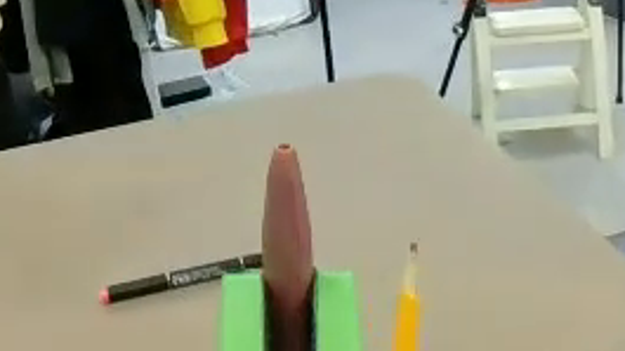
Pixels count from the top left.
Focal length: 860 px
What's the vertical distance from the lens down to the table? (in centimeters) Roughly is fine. 31 cm
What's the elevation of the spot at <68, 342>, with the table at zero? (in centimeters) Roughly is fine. 0 cm
